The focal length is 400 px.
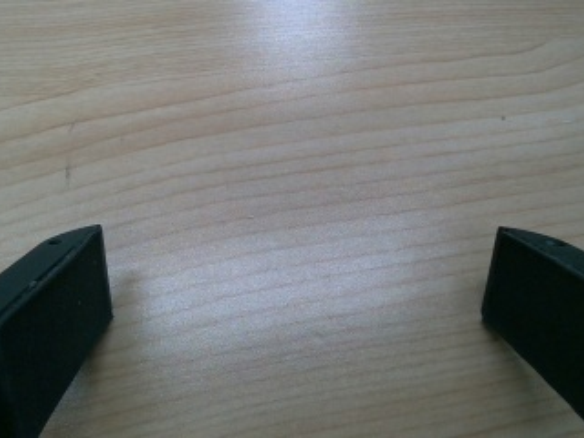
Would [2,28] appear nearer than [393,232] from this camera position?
No

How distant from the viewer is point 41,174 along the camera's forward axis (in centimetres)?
11.0

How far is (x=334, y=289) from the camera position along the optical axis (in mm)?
102

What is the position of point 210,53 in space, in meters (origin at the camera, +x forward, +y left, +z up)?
(0.135, 0.028, 0.057)

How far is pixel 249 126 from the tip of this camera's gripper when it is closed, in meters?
0.040

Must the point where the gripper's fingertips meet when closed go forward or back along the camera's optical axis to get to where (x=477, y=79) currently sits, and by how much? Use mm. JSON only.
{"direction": "forward", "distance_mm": 24}

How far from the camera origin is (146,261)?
0.101 metres

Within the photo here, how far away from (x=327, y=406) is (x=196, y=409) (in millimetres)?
30

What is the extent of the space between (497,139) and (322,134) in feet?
0.178

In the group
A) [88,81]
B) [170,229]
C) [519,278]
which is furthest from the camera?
[88,81]

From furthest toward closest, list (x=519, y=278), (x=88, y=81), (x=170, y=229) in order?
(x=88, y=81) → (x=170, y=229) → (x=519, y=278)

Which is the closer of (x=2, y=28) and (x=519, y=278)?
(x=519, y=278)

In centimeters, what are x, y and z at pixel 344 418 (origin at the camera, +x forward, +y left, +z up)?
(8.9, -1.1, -4.5)

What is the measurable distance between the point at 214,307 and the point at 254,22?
105 mm

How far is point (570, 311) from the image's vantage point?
0.071 meters

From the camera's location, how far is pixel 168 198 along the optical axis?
110 mm

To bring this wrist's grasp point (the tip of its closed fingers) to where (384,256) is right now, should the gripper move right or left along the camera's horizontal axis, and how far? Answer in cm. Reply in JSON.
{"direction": "right", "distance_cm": 2.4}

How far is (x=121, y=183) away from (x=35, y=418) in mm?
67

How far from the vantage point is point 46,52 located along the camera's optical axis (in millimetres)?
131

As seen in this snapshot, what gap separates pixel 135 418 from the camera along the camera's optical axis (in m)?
0.085

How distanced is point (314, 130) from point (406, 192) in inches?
1.30

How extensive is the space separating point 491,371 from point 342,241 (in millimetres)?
46

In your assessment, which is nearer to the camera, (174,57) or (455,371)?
(455,371)

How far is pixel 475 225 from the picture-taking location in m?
0.113

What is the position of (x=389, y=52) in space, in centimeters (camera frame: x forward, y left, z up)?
(14.1, -3.4, 5.8)

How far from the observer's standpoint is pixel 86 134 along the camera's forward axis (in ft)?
0.385

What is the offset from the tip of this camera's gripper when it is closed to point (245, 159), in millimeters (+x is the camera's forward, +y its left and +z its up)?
(3, 14, 25)
